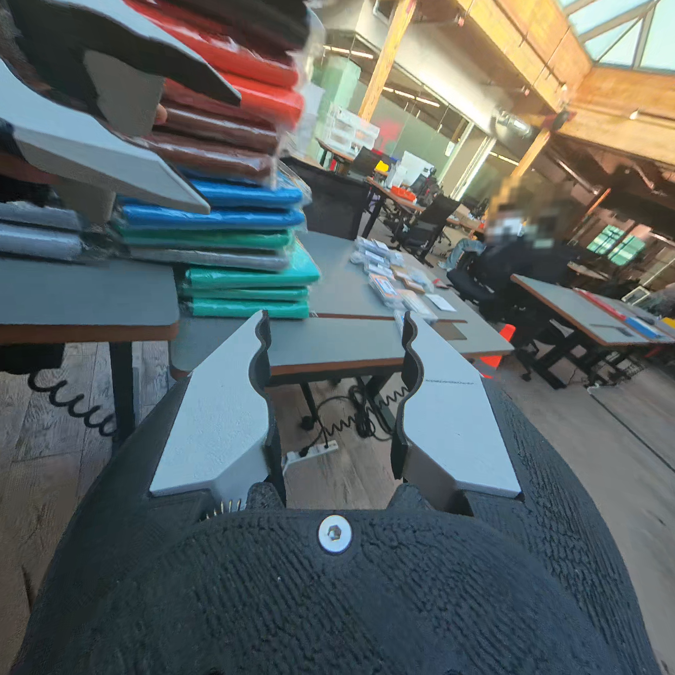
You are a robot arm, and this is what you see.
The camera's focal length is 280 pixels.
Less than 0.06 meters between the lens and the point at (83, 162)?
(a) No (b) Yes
(a) No

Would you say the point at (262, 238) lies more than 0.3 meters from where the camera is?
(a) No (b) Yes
(b) Yes

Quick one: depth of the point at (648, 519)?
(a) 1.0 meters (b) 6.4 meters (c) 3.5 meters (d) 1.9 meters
(d) 1.9 meters

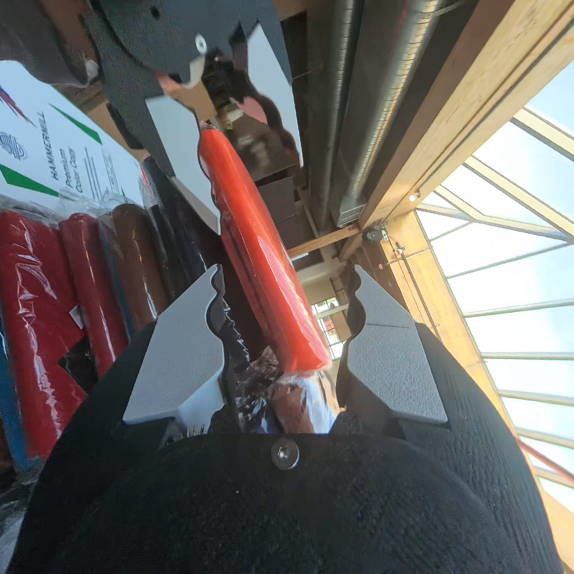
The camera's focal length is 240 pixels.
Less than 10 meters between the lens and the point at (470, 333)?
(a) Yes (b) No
(a) Yes

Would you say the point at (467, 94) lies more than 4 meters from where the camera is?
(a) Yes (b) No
(b) No

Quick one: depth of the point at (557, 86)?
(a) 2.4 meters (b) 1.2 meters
(a) 2.4 meters

